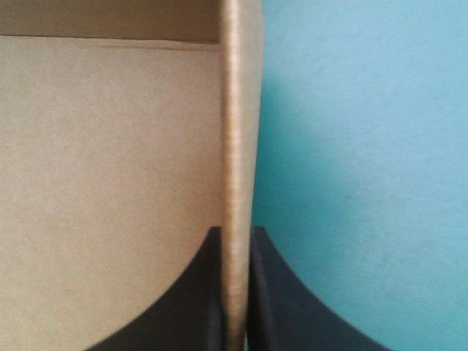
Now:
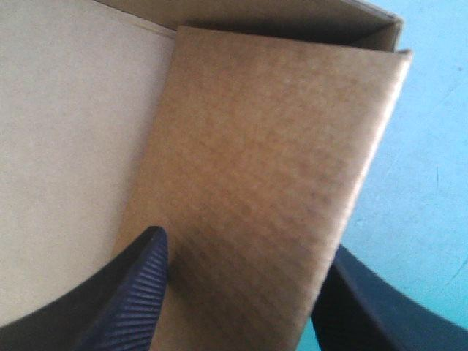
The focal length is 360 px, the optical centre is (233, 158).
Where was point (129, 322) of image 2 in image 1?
on the gripper
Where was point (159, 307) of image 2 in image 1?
on the gripper
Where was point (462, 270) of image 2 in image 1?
out of view
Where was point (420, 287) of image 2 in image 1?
out of view
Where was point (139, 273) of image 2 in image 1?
on the gripper
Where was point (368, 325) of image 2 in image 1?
on the gripper
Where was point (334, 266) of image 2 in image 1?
on the gripper
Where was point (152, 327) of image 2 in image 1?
on the gripper
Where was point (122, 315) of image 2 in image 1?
on the gripper
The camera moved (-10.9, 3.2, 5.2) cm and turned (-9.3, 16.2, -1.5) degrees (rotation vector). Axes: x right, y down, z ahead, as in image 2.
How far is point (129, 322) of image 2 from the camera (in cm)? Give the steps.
Match in image 1: it moves with the camera, so can't triangulate
Depth: about 8.3 cm
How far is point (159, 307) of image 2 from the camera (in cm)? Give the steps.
Match in image 1: it moves with the camera, so can't triangulate
Depth: about 11.1 cm
